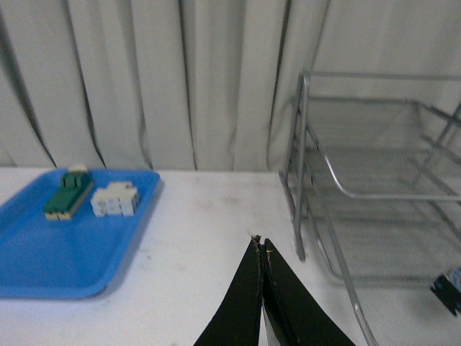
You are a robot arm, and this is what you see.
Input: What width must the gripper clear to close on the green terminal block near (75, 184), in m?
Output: 0.05 m
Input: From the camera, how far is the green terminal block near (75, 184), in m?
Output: 0.56 m
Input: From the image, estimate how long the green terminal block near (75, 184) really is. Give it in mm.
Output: 110 mm
